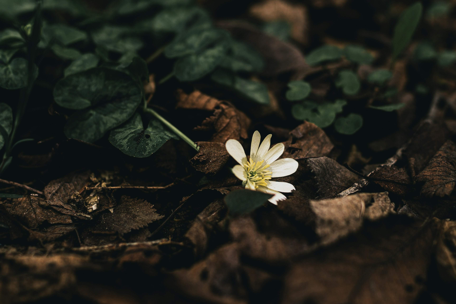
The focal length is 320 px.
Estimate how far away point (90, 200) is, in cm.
12.1
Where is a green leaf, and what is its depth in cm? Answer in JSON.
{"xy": [96, 101], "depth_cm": 13.4}
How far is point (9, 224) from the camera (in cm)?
10.9
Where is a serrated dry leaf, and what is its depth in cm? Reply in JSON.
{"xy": [331, 176], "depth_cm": 12.2}
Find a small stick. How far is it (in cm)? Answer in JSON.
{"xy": [131, 187], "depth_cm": 12.3}
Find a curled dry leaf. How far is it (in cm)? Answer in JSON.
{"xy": [348, 214], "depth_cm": 9.9}
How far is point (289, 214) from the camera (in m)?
0.104
